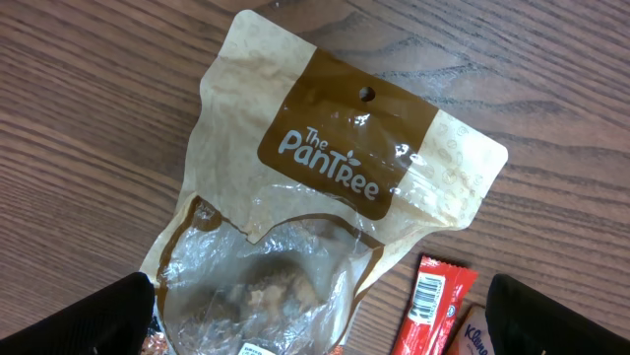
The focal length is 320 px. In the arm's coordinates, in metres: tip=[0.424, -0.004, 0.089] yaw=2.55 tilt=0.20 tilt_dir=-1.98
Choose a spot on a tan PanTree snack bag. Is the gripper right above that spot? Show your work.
Tan PanTree snack bag: at (336, 169)
Where the gripper would land: (318, 211)
Error right in the picture ≈ 0.007 m
Error up in the picture ≈ 0.022 m
Picture right, in the arm's axes = (cos(yaw), sin(yaw)) = (cos(2.55), sin(2.55)) = (-0.830, 0.558)
Picture up, in the arm's axes = (-sin(yaw), cos(yaw)) = (-0.558, -0.830)
Move = error right * picture right + error up * picture up = 0.007 * (-0.830, 0.558) + 0.022 * (-0.558, -0.830) = (-0.018, -0.014) m
Target = tip + move = (0.424, -0.004) + (-0.018, -0.014) = (0.406, -0.018) m
Length of the move = sqrt((-0.018)^2 + (-0.014)^2) = 0.023 m
Lined up (within 0.02 m)? 0.023 >= 0.02, so no
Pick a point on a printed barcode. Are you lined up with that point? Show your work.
Printed barcode: at (429, 285)
Where the gripper would land: (318, 211)
Error right in the picture ≈ 0.066 m
Error up in the picture ≈ -0.052 m
Picture right, in the arm's axes = (cos(yaw), sin(yaw)) = (cos(2.55), sin(2.55)) = (-0.830, 0.558)
Picture up, in the arm's axes = (-sin(yaw), cos(yaw)) = (-0.558, -0.830)
Move = error right * picture right + error up * picture up = 0.066 * (-0.830, 0.558) + (-0.052) * (-0.558, -0.830) = (-0.026, 0.080) m
Target = tip + move = (0.424, -0.004) + (-0.026, 0.080) = (0.398, 0.076) m
Length of the move = sqrt((-0.026)^2 + 0.080^2) = 0.084 m
Lined up (within 0.02 m)? 0.084 >= 0.02, so no
